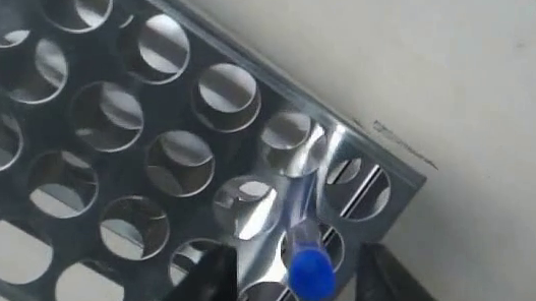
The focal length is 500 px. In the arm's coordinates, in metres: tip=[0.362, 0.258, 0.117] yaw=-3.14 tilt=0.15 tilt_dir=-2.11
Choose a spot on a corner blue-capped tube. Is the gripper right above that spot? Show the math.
Corner blue-capped tube: pixel (313, 284)
Going straight down, the gripper lands at: (293, 244)
Error right in the image: about 0.005 m
Error up in the image: about -0.008 m
Image right, in the arm's axes = (cos(yaw), sin(yaw)) = (cos(-3.14), sin(-3.14)) = (-1.000, -0.002)
Image up, in the arm's axes = (-sin(yaw), cos(yaw)) = (0.002, -1.000)
Move = error right * image right + error up * image up = 0.005 * (-1.000, -0.002) + (-0.008) * (0.002, -1.000) = (-0.005, 0.008) m
New position = tip + move = (0.362, 0.258) + (-0.005, 0.008) = (0.357, 0.266) m
Length of the move = sqrt((-0.005)^2 + 0.008^2) = 0.009 m
Lined up (within 0.02 m)? 0.009 < 0.02, so yes
